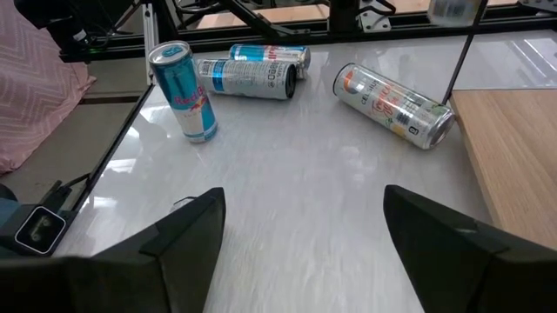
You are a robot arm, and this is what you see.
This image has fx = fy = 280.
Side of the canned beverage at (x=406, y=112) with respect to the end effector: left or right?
right
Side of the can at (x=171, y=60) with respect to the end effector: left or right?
left
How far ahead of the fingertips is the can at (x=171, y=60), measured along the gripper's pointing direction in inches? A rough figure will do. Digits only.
10
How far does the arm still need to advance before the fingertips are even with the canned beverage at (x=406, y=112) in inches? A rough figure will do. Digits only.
9
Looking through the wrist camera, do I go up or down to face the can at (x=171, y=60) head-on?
up
